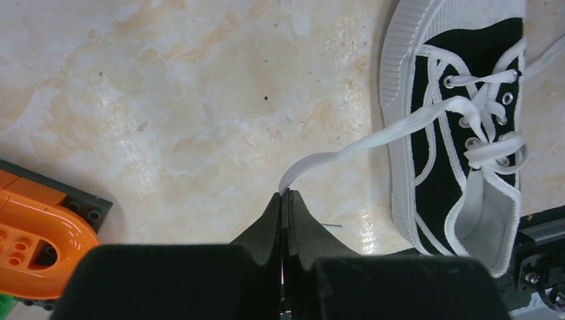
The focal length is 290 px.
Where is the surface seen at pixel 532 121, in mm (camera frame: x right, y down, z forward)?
(237, -38, 275)

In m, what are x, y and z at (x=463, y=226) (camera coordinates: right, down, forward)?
(0.159, 0.060, 0.258)

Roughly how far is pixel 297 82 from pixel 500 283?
36.1 cm

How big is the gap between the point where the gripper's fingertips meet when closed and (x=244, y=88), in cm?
10.9

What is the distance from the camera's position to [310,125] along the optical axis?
24.2 centimetres

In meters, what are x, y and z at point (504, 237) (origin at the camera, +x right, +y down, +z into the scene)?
(0.174, 0.062, 0.228)

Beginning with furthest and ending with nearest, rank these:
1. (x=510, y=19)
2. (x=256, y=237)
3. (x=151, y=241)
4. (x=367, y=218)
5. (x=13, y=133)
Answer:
(x=367, y=218) → (x=151, y=241) → (x=13, y=133) → (x=510, y=19) → (x=256, y=237)

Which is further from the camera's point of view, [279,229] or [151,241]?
[151,241]

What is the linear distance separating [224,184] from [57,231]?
13.0 centimetres

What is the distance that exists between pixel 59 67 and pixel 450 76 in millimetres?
268

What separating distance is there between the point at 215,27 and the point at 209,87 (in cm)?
4.2

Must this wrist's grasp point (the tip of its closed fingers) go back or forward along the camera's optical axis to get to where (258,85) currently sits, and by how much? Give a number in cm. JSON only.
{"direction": "forward", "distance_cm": 7.4}

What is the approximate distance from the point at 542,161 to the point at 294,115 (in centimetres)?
27.1

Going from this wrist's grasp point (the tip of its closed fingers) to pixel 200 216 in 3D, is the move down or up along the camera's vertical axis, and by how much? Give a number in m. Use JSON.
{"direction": "down", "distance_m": 0.032}

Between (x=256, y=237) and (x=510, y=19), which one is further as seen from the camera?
(x=510, y=19)

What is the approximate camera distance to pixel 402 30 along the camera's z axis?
0.199 metres

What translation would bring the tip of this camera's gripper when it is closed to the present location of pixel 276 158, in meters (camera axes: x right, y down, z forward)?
(-0.010, -0.021, 0.101)

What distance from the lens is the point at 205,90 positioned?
8.58 inches

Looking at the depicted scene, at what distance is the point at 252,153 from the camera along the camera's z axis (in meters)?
0.245

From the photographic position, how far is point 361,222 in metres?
0.294

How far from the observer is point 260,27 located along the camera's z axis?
20.6cm

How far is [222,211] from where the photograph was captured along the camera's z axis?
263 millimetres

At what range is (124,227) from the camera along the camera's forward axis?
0.254 m

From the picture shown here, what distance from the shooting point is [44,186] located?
21.7cm

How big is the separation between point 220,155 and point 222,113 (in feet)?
0.118

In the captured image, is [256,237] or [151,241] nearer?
[256,237]

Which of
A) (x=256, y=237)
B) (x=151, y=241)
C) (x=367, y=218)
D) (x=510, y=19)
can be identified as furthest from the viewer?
(x=367, y=218)
